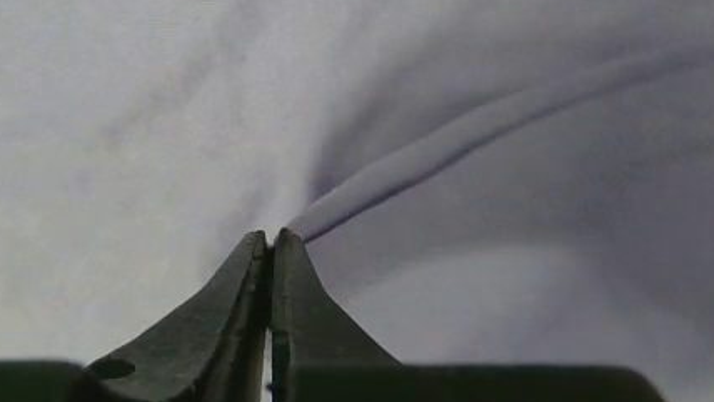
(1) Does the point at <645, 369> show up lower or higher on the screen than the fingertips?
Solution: lower
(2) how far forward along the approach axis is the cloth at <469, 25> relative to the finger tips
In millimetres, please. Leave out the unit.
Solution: 50
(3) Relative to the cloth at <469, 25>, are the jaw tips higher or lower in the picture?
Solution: lower
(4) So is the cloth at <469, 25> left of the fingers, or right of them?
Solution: right
